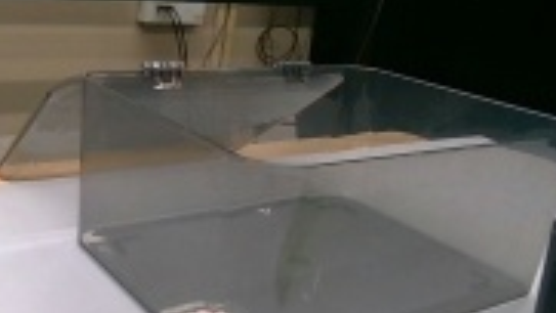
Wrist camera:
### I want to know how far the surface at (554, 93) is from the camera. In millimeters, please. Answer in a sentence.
The estimated depth of the surface at (554, 93) from the camera is 1343 mm.

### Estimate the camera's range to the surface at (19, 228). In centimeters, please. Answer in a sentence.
The distance from the camera to the surface at (19, 228) is 38.1 cm.

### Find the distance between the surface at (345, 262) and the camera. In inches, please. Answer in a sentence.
The distance between the lens and the surface at (345, 262) is 11.2 in.

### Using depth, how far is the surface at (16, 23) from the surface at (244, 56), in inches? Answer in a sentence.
The surface at (16, 23) and the surface at (244, 56) are 24.9 in apart.

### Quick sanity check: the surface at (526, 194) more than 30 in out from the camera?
No.

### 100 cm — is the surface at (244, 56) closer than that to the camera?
No.

